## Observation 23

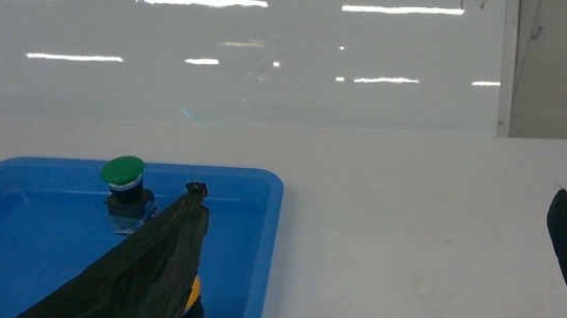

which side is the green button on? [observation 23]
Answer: left
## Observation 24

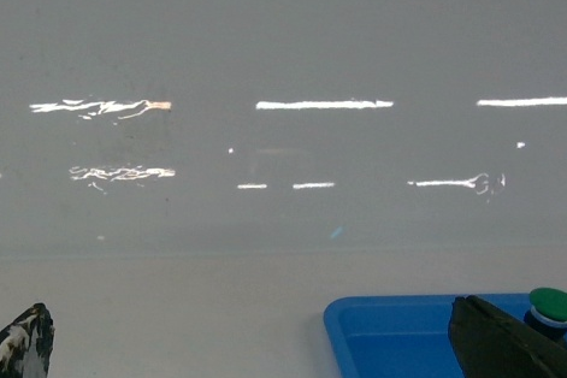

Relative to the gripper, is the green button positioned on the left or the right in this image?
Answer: right
